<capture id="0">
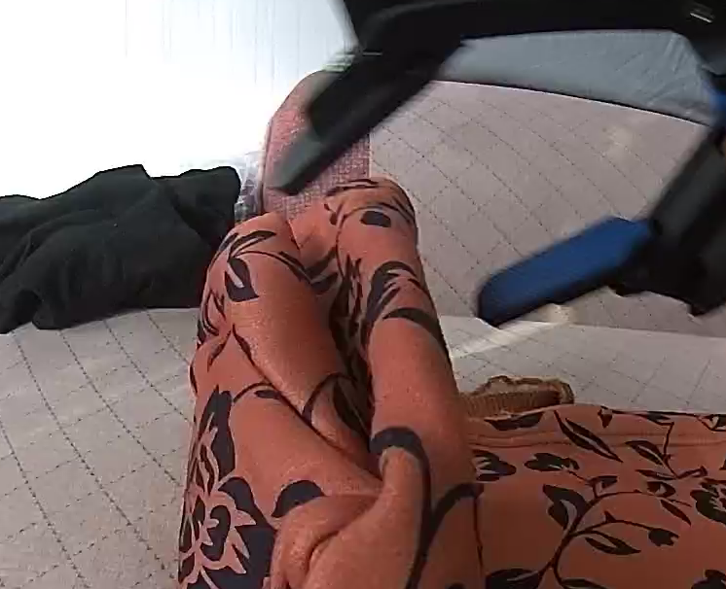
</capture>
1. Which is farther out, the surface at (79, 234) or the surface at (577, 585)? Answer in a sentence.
Given the surface at (79, 234) and the surface at (577, 585), the farther one from the lens is the surface at (79, 234).
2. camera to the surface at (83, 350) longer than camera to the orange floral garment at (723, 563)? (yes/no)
Yes.
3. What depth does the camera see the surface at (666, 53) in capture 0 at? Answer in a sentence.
The z-distance from the camera to the surface at (666, 53) in capture 0 is 62.6 cm.
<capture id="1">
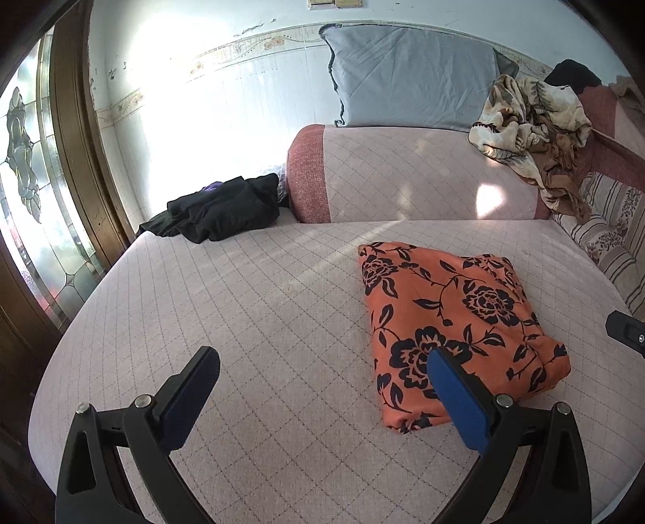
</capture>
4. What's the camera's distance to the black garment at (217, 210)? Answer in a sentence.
Looking through the camera, the black garment at (217, 210) is about 51.4 cm away.
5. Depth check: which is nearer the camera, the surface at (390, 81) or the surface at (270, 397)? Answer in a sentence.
Depth-wise, of the surface at (390, 81) and the surface at (270, 397), the nearer is the surface at (270, 397).
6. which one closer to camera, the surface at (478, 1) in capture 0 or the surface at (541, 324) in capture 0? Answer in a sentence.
The surface at (478, 1) in capture 0 and the surface at (541, 324) in capture 0 differ in depth, and the closer of them is the surface at (478, 1) in capture 0.
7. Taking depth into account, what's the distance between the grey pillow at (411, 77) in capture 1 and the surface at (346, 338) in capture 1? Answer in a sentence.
The surface at (346, 338) in capture 1 lies at a distance from the grey pillow at (411, 77) in capture 1 of about 70.9 cm.
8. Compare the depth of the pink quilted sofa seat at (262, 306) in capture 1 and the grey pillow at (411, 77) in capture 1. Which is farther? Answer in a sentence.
Between the pink quilted sofa seat at (262, 306) in capture 1 and the grey pillow at (411, 77) in capture 1, the more distant from the lens is the grey pillow.
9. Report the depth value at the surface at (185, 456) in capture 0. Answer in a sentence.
In camera coordinates, the surface at (185, 456) in capture 0 has a depth of 30.6 cm.
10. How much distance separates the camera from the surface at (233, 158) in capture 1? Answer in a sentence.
The scene depth at the surface at (233, 158) in capture 1 is 80.9 cm.
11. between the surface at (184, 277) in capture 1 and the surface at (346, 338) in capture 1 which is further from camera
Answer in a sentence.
Between the surface at (346, 338) in capture 1 and the surface at (184, 277) in capture 1, the one that lies farther from the camera is the surface at (184, 277) in capture 1.
